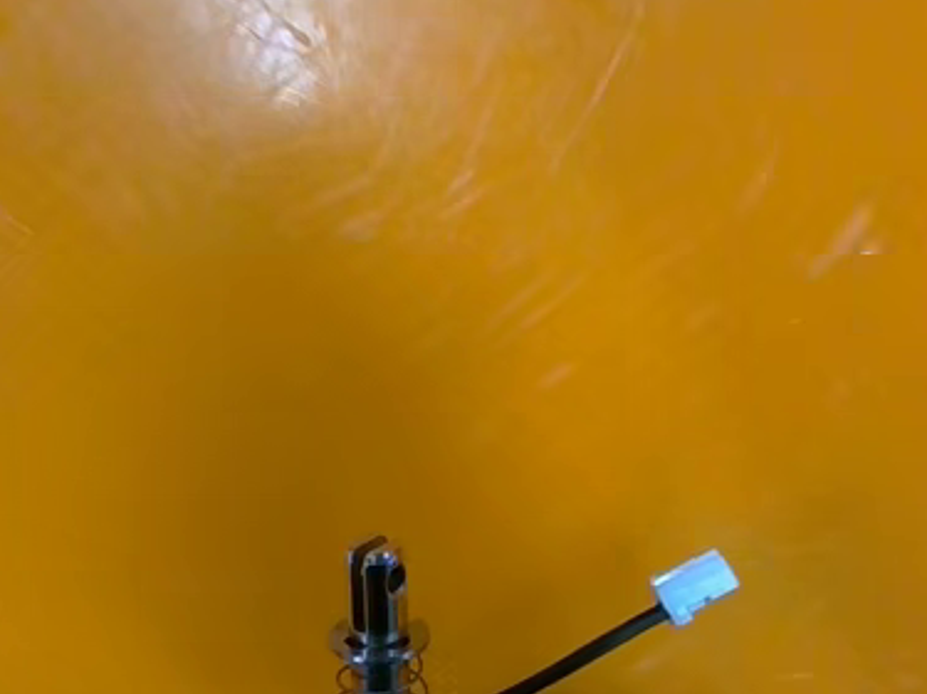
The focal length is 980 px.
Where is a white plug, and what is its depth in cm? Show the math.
Location: (698, 586)
Opposite edges: (662, 607), (725, 564)
Apparent size = √((725 - 662)² + (607 - 564)²) = 76 px
Real size ≈ 1.0 cm
Depth = focal length × real size / apparent size = 980 × 1.0 / 76 = 12.9 cm
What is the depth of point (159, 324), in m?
0.12
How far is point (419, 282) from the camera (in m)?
0.12
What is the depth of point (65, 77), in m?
0.12
